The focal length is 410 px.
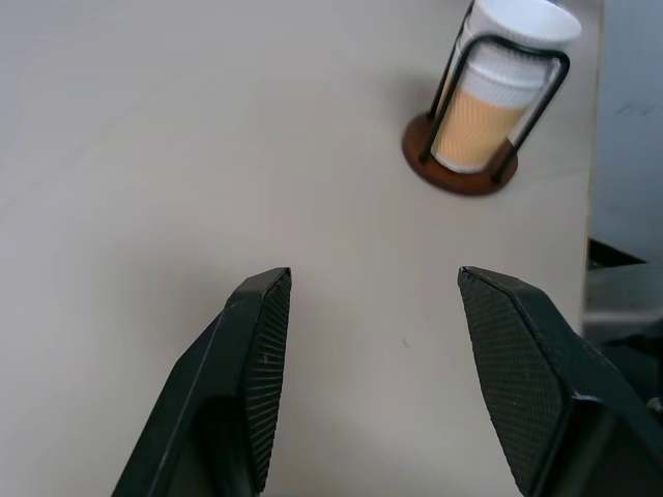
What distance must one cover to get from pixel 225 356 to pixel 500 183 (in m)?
0.324

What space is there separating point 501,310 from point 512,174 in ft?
0.998

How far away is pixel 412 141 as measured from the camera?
1.150 ft

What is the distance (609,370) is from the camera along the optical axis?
0.060 meters

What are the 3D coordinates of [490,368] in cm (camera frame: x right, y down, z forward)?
(3.2, 2.4, 8.3)

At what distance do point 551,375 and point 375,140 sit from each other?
1.044 feet

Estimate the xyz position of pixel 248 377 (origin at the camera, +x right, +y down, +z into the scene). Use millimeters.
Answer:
(-13, 20, 63)

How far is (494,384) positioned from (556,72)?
0.889ft

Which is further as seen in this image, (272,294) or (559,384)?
(272,294)

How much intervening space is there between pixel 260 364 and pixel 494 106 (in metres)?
0.272

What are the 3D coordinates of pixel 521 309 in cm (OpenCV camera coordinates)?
(3.4, 1.0, 7.2)

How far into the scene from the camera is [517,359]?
0.071m

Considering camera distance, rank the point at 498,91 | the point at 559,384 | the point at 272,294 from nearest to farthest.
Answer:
1. the point at 559,384
2. the point at 272,294
3. the point at 498,91

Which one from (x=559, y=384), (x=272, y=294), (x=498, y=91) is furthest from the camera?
(x=498, y=91)

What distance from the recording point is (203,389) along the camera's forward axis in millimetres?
60

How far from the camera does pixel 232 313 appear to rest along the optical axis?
7.3cm

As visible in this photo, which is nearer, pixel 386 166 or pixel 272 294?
pixel 272 294

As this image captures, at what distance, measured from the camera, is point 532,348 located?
65 millimetres

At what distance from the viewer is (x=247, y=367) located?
0.064 m

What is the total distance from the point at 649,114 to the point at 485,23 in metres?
0.850

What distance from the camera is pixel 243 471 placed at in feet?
0.219

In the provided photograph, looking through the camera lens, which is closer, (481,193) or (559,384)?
(559,384)

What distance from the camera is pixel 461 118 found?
296 millimetres
